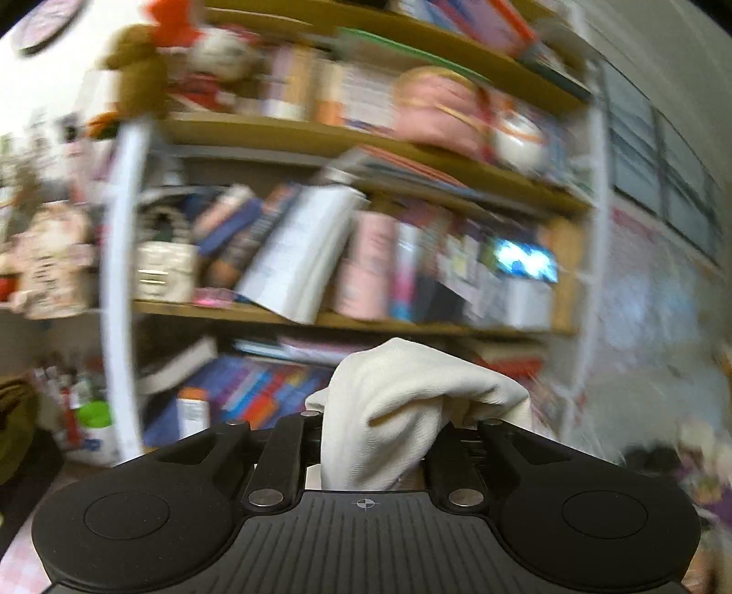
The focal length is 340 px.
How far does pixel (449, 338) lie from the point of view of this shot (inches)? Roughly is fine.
29 in.
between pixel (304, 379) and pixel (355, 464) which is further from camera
Pixel (304, 379).
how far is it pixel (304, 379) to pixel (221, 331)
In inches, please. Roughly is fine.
7 in.
